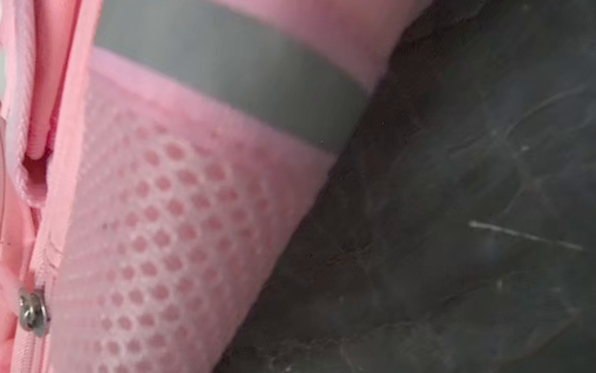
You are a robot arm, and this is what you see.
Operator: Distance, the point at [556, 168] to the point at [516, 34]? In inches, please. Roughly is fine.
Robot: 1
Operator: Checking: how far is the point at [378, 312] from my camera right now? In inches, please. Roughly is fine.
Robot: 5
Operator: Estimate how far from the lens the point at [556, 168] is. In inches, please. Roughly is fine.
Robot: 5
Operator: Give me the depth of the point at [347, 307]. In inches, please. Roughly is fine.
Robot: 5
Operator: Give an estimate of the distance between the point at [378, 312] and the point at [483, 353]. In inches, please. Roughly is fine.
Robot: 1
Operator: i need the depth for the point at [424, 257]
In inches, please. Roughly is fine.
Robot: 5
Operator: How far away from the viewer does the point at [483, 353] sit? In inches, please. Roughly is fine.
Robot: 5
